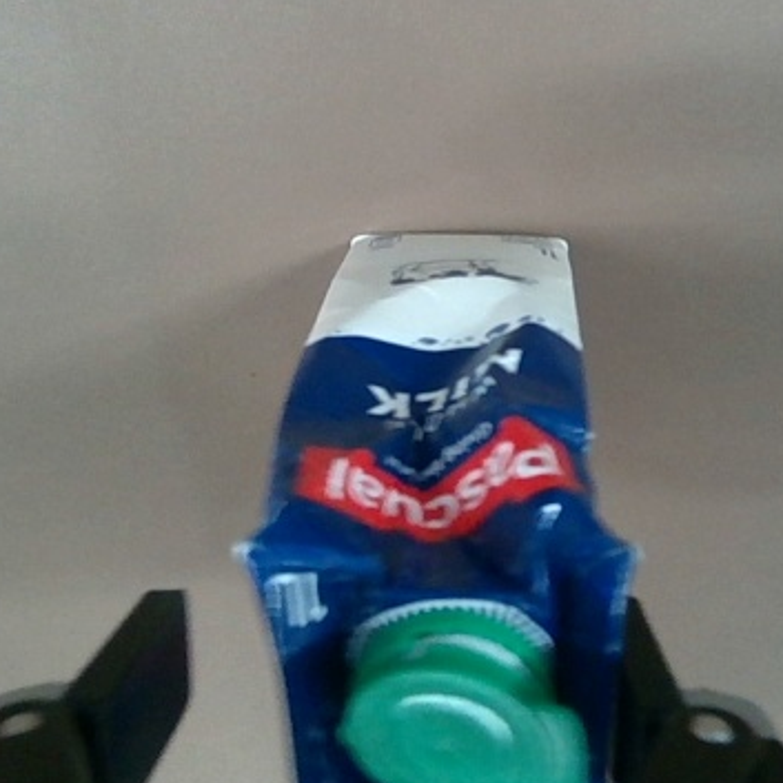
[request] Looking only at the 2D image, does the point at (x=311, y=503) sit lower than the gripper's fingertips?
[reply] No.
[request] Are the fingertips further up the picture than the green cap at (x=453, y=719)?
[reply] Yes.
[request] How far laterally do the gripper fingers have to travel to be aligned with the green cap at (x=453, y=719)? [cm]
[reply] Maybe 1.0cm to the right.
